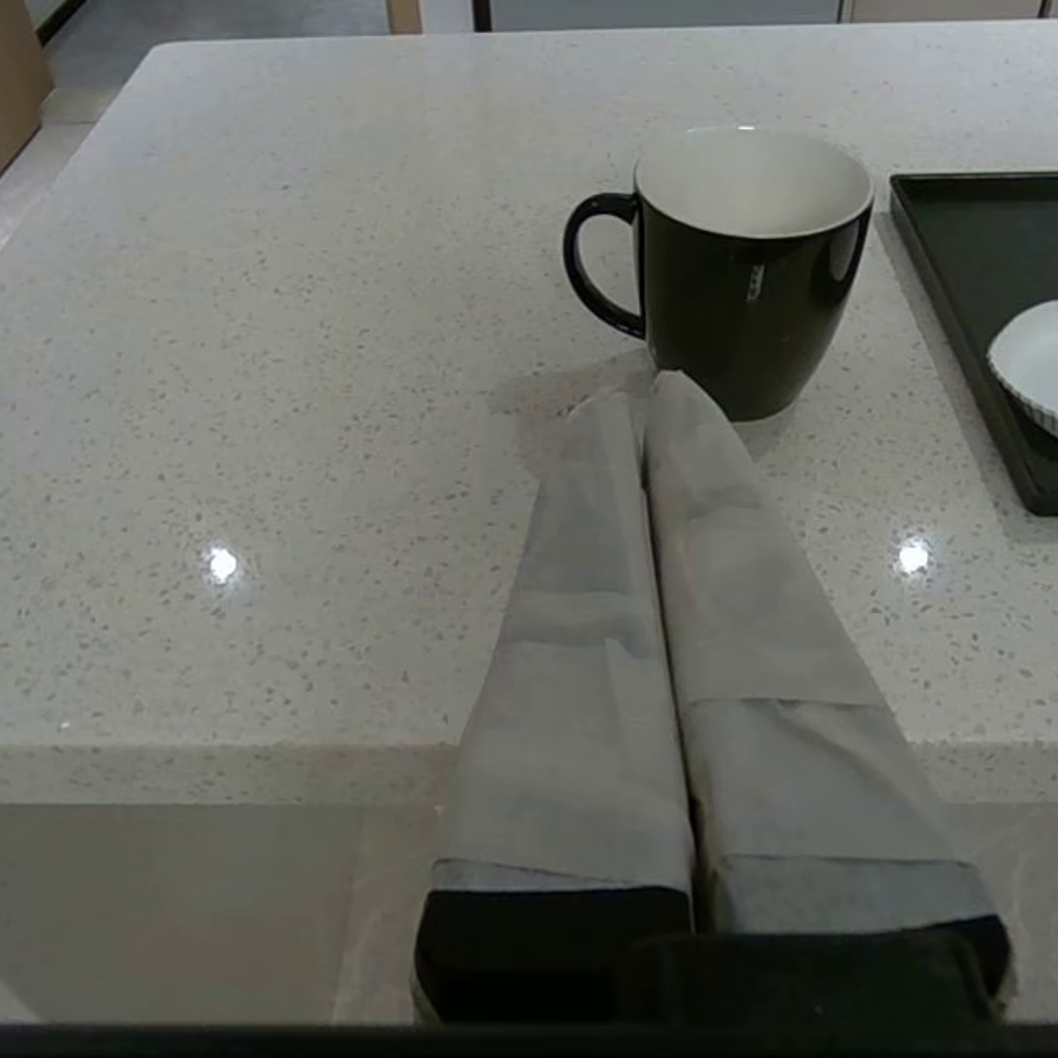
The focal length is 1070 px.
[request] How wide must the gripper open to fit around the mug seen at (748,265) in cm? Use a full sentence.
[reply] Side to side, the width of the mug seen at (748,265) is about 9.7 centimeters.
